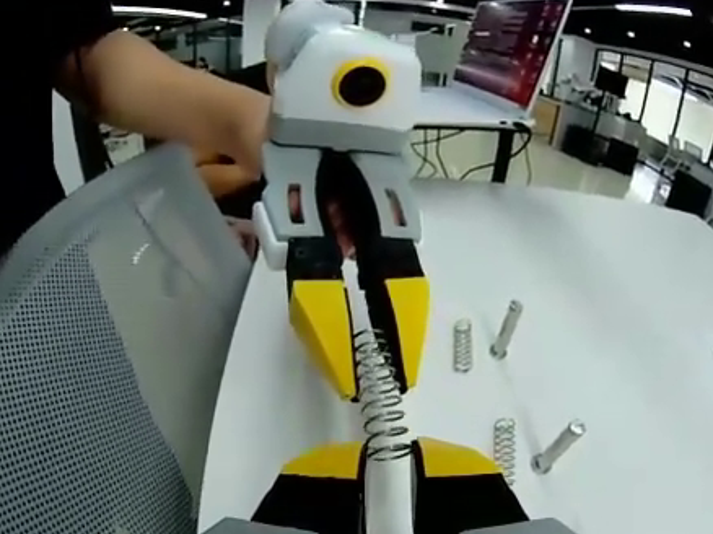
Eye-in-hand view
more remote of the point at (388,352) and the loose spring seen at (463,344): the loose spring seen at (463,344)
the point at (311,345) observed depth: 5 in
the point at (326,288) distance from lens: 5 in
the point at (355,292) distance to camera: 14 in
the point at (388,306) camera depth: 6 in
the point at (438,275) distance from viewpoint: 15 in
the point at (581,106) observed depth: 146 in
